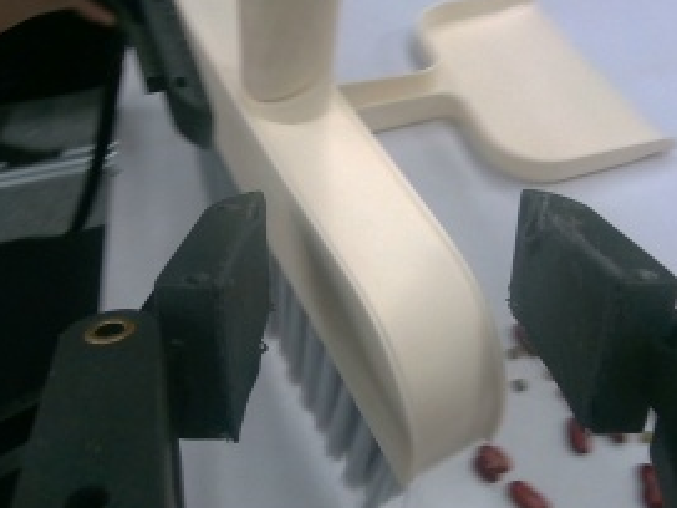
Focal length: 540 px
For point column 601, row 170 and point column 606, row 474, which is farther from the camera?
Point column 601, row 170
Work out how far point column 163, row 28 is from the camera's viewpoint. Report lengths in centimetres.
About 15.7 centimeters
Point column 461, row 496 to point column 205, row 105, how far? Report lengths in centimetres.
About 16.4 centimeters
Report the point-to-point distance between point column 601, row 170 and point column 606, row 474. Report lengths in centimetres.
About 16.5 centimeters
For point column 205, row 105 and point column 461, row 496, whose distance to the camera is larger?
Point column 461, row 496
